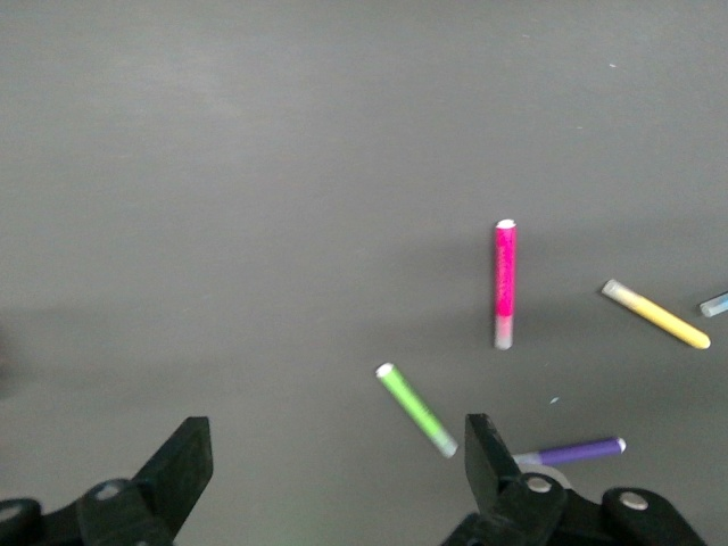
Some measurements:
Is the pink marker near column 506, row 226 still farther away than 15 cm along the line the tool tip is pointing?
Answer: yes
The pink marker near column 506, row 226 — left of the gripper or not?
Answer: no
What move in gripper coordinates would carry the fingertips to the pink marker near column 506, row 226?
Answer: 14.5 cm to the right / 8.8 cm up / 27.2 cm forward
